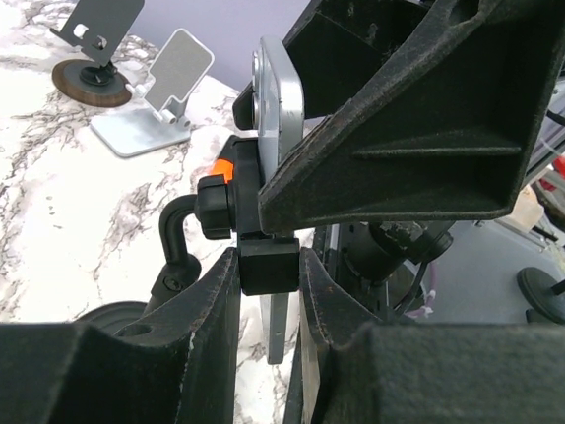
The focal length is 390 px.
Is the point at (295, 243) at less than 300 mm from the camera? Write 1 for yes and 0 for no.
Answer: 1
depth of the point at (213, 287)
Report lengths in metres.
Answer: About 0.103 m.
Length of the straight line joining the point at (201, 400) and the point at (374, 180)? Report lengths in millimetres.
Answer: About 79 mm.
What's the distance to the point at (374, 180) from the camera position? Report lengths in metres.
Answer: About 0.120 m.
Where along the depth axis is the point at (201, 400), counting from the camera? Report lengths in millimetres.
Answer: About 76 mm.
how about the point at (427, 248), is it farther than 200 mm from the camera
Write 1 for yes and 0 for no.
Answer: 1
